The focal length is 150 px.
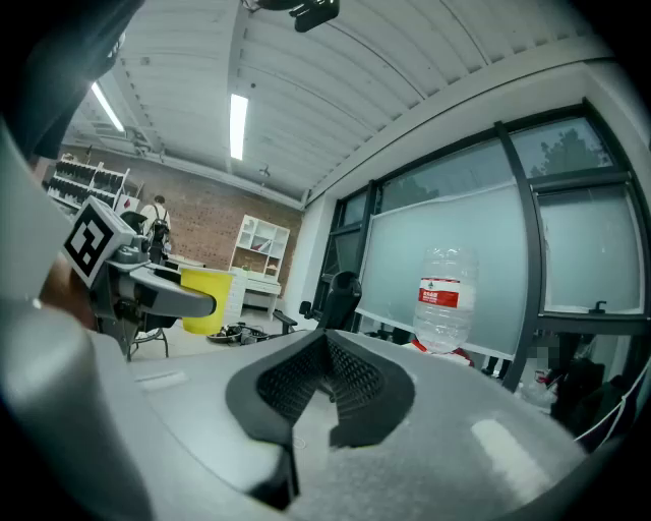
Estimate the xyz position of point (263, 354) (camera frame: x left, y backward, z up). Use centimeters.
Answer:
(3.0, -6.5, -4.8)

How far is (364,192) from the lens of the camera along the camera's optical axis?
7.314 ft

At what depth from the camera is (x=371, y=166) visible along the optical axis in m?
1.750

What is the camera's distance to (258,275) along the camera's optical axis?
280.7cm

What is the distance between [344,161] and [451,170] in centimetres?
147.1

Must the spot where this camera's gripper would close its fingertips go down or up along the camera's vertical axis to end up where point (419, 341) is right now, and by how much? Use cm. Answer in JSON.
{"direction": "down", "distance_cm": 29.4}

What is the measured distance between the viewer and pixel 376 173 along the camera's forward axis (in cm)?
183.8

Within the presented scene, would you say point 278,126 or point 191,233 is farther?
point 191,233

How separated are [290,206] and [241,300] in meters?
2.076

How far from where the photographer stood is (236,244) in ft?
8.797

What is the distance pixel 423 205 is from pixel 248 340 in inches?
96.99

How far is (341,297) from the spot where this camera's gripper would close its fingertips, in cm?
94.4

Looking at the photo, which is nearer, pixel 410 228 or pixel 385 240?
pixel 410 228

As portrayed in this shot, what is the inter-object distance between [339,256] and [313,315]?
960 millimetres

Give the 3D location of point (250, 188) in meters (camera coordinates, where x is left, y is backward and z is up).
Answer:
(1.488, -2.712, 1.337)

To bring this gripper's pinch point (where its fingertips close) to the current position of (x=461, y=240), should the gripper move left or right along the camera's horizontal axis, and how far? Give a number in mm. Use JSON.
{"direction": "right", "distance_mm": 1041}

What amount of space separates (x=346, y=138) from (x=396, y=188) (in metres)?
0.912

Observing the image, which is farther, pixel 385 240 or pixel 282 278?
pixel 282 278

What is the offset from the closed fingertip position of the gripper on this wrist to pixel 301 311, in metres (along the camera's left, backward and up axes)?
(0.358, -2.080, -0.767)

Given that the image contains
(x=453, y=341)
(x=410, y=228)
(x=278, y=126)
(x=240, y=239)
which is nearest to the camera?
(x=453, y=341)

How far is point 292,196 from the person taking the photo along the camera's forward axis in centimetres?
328.2

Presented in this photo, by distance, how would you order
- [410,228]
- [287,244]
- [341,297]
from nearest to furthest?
1. [341,297]
2. [410,228]
3. [287,244]

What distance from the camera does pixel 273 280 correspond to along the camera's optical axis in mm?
2932

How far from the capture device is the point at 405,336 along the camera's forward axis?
3.989 feet

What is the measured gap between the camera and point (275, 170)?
2552 mm

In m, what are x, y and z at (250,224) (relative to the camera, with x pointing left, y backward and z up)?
(1.487, -2.818, 0.634)

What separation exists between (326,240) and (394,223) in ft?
4.100
